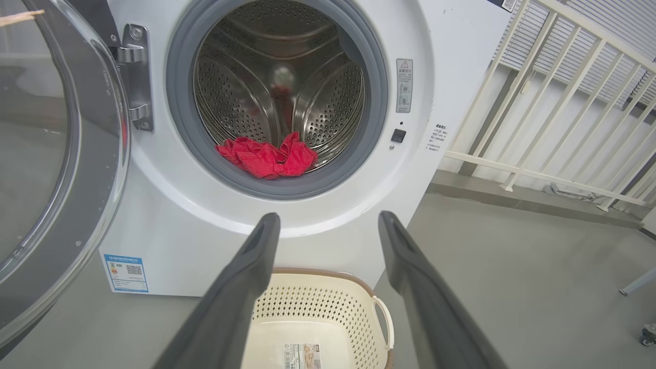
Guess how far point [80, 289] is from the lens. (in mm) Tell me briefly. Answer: Point [80, 289] appears at a camera distance of 529mm.
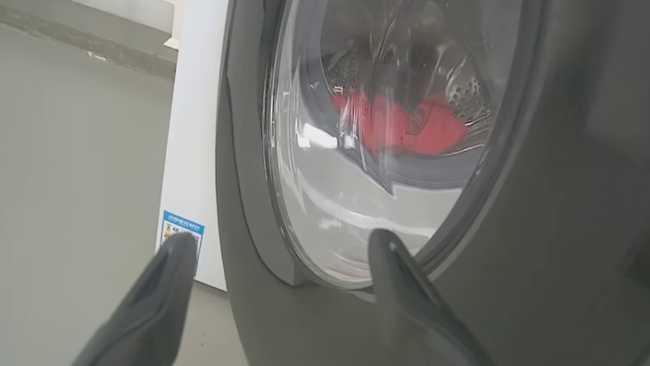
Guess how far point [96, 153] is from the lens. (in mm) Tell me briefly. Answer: Point [96, 153] appears at a camera distance of 963mm.
